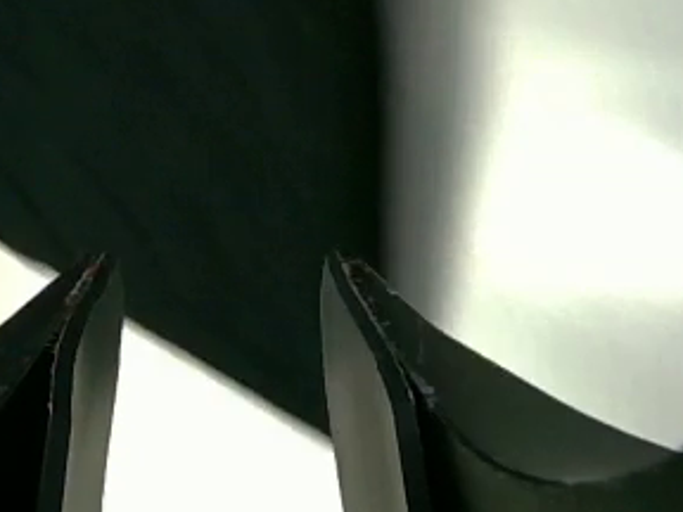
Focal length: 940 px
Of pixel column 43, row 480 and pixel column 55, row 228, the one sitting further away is pixel column 55, row 228.
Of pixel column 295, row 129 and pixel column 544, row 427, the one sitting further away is pixel column 295, row 129.
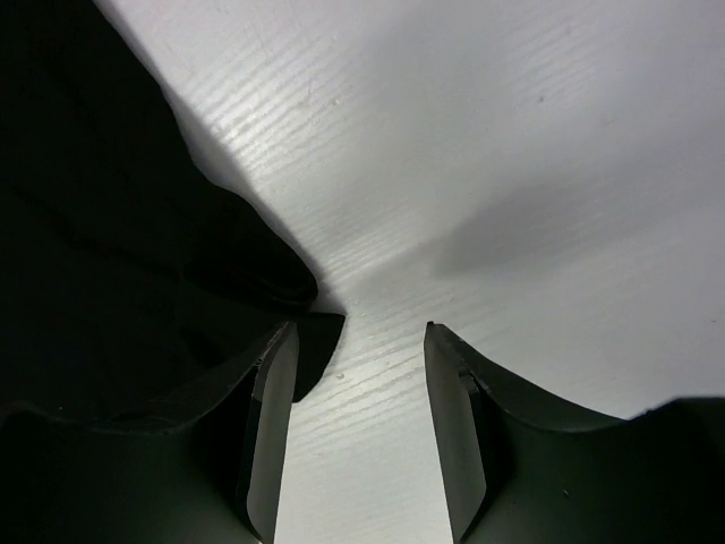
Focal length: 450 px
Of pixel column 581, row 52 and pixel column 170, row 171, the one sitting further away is pixel column 170, row 171.
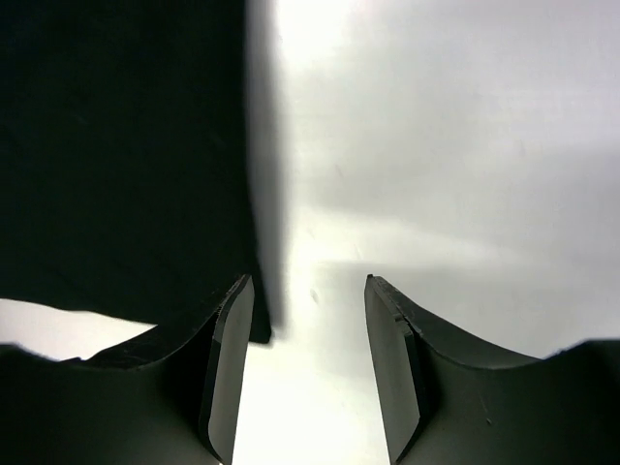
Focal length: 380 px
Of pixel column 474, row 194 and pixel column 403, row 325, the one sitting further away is pixel column 474, row 194.
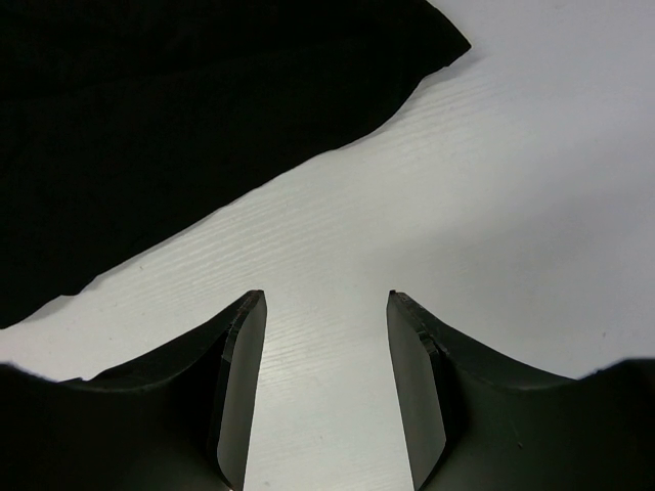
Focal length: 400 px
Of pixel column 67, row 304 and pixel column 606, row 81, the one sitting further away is pixel column 67, row 304.
